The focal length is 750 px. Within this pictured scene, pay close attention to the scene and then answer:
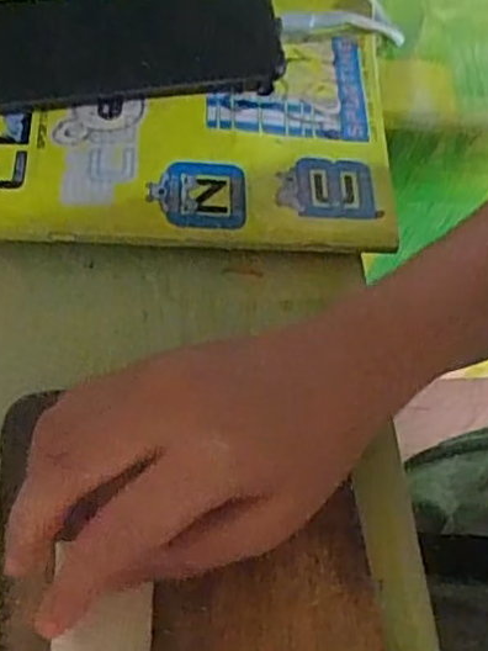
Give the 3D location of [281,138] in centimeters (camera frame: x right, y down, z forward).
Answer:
(1.6, -8.7, 39.1)

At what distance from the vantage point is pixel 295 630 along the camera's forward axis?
0.258 metres

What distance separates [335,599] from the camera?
26.7 cm

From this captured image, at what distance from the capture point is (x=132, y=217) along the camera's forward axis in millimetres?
351

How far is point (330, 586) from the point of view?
26.9 cm

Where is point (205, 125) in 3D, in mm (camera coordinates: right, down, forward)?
(-21, -93, 384)

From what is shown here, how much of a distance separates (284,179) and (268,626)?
210 mm

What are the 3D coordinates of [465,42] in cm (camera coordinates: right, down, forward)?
(12.8, -16.2, 50.1)

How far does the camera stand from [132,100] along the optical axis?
15.22 inches

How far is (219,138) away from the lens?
1.257ft

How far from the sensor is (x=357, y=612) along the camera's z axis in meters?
0.266

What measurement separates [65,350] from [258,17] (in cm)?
21.2

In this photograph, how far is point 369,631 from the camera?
0.263 metres

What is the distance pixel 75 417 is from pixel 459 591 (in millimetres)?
271

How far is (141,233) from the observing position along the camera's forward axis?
13.75 inches

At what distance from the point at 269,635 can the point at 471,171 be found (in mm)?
335
